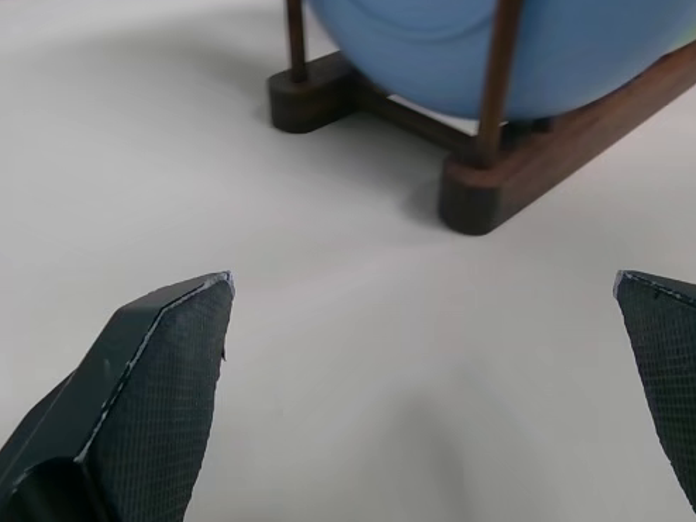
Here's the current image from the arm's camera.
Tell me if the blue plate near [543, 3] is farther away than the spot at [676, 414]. yes
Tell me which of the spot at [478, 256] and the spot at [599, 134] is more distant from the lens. spot at [599, 134]
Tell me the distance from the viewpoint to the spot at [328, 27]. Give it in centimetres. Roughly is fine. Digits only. 22
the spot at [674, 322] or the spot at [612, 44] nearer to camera spot at [674, 322]
